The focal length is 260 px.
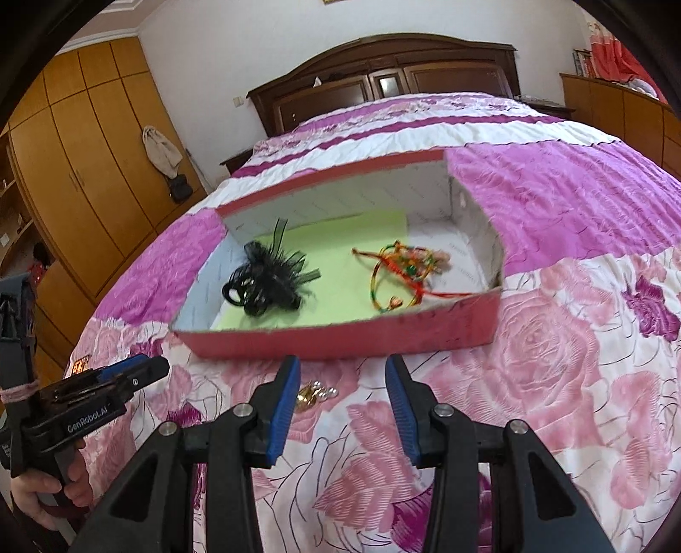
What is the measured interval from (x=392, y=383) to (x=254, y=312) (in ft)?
0.580

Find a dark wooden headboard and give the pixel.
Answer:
(383, 72)

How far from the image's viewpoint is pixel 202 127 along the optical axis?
1.732 m

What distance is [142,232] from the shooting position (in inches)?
61.30

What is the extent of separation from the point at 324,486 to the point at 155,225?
2261mm

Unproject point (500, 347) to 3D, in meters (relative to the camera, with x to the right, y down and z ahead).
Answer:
(0.106, 0.034, 0.148)

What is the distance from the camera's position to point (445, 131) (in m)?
0.563

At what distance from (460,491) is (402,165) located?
24.7cm

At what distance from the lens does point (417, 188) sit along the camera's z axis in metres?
0.238

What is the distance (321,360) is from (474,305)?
0.115m

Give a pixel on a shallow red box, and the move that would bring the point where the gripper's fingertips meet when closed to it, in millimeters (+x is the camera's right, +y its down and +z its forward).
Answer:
[340,337], offset (-2, -10, 31)

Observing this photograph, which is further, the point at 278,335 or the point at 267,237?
the point at 267,237

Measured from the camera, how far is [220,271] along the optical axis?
28.9 centimetres

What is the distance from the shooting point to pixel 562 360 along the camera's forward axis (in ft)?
0.391

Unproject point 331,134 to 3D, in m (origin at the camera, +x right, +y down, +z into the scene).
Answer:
(-0.046, -0.723, 1.012)

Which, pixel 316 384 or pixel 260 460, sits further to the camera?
pixel 316 384

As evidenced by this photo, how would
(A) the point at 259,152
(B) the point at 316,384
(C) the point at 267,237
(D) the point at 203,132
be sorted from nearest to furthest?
(B) the point at 316,384
(C) the point at 267,237
(A) the point at 259,152
(D) the point at 203,132

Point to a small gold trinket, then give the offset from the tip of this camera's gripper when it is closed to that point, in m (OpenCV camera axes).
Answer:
[313,393], offset (-0.021, 0.031, 0.043)

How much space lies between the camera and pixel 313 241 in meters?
0.295

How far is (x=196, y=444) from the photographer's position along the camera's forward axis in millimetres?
62
